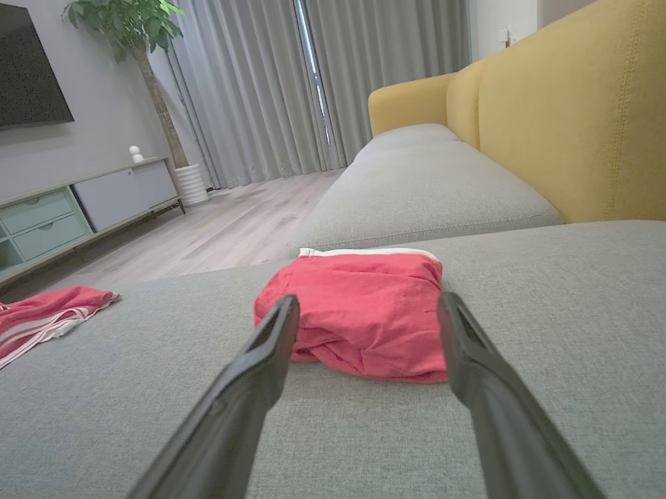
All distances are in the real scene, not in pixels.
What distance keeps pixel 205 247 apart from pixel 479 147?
156.9 cm

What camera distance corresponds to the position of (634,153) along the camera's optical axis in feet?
1.589

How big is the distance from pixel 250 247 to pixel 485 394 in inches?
73.64

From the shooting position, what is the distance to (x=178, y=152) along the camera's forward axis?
3.406 metres

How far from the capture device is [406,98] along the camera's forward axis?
264.8cm

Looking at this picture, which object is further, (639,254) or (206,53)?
(206,53)

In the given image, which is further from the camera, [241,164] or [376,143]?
[241,164]

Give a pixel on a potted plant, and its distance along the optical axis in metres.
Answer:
(141, 41), 3.086 metres

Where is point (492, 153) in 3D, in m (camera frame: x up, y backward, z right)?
(0.358, -1.250, 0.594)

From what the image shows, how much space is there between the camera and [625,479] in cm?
14.5

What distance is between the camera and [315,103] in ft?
12.052

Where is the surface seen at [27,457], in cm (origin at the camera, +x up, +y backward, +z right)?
(-15.9, -25.7, -23.4)

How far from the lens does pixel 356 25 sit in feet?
10.942

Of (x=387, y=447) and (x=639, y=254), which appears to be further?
(x=639, y=254)

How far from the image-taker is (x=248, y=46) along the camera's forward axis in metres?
3.604

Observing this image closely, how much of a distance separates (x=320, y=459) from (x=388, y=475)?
1.68 inches

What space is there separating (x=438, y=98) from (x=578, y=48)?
7.159 feet

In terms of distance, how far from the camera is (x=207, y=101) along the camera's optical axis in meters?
3.877
